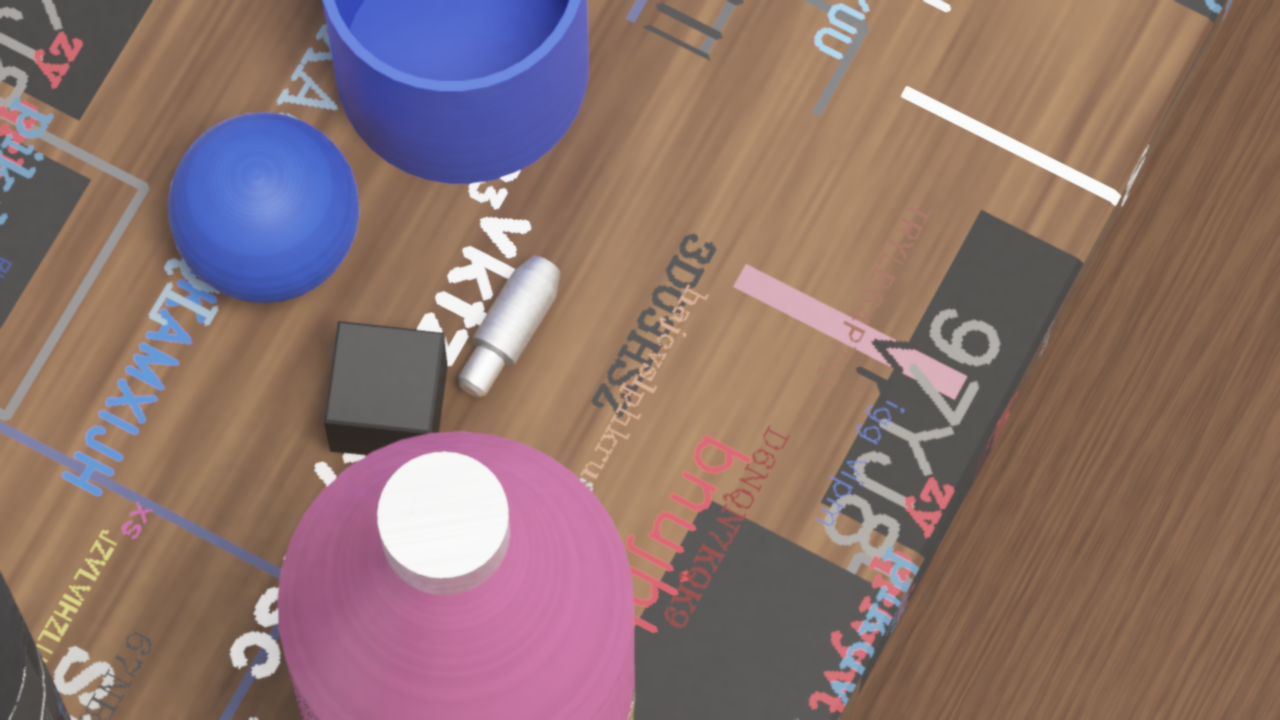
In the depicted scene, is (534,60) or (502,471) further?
(534,60)

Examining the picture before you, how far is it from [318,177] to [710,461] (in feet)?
0.476

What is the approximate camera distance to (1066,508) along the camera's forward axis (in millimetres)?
2283

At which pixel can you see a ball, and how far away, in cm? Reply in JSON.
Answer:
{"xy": [263, 207], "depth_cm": 142.1}

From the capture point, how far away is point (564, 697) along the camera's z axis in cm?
118.3

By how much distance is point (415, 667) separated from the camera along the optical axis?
116.3 centimetres

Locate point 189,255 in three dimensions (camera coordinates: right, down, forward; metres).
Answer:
(-0.133, -0.031, 1.437)

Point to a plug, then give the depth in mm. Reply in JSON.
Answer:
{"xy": [510, 323], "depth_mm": 1453}

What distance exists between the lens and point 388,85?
141.5 centimetres

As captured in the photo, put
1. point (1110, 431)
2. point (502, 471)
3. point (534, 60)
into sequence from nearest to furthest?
point (502, 471) < point (534, 60) < point (1110, 431)

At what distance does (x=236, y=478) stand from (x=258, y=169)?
9.6 cm

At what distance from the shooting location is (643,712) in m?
1.432

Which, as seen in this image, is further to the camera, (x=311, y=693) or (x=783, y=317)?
(x=783, y=317)

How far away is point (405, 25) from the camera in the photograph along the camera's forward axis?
1.494m

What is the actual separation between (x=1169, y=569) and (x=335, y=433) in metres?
0.906

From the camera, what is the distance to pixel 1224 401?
229.8cm

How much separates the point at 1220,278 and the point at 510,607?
120.6cm

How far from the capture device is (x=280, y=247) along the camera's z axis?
1.425 metres

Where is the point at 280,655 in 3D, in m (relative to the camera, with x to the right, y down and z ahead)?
(-0.106, 0.087, 1.437)
